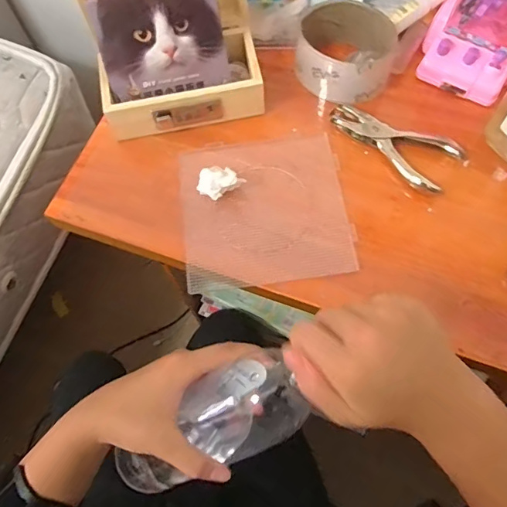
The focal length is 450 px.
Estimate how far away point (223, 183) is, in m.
0.384
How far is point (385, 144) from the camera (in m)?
0.408
